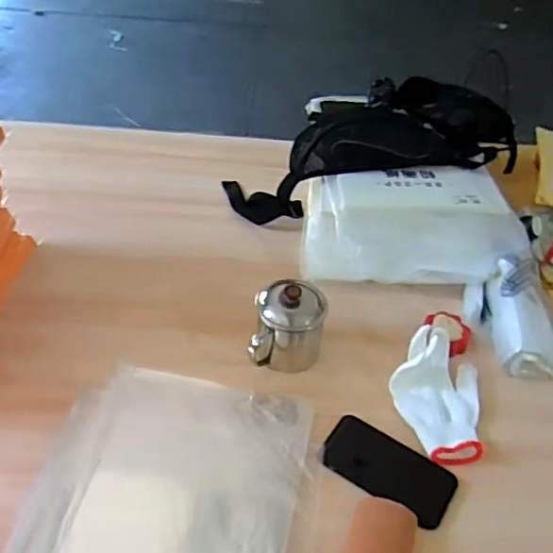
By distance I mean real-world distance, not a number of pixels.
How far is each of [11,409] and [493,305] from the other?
651mm

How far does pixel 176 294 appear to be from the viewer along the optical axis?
34.75 inches

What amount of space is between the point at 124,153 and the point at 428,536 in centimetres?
86.8

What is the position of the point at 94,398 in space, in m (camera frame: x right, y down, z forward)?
(-0.218, 0.146, 0.691)

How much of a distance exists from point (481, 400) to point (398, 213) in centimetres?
28.8

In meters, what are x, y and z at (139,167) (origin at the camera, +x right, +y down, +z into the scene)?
(-0.263, -0.208, 1.103)

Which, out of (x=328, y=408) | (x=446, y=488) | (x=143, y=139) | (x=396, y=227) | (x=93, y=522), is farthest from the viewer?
(x=143, y=139)

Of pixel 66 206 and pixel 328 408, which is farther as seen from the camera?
pixel 66 206

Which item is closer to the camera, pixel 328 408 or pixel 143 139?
pixel 328 408

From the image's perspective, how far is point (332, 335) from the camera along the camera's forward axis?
0.832 meters

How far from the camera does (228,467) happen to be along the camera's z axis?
0.644 meters

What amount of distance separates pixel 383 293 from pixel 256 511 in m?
0.409

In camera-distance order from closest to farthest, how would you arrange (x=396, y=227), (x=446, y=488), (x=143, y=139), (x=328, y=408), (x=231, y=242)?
(x=446, y=488)
(x=328, y=408)
(x=396, y=227)
(x=231, y=242)
(x=143, y=139)

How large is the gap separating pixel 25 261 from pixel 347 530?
23.48 inches

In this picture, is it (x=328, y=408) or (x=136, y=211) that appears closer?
(x=328, y=408)

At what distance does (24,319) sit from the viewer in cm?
78.8

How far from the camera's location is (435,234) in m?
0.843

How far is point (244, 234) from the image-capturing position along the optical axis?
94.7 cm

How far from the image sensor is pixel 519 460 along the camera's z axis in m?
0.672

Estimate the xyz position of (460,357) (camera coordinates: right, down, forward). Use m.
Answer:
(0.250, 0.110, 0.787)

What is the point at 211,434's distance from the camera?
2.198 feet

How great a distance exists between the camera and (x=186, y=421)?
2.223 feet

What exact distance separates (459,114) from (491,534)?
0.705m
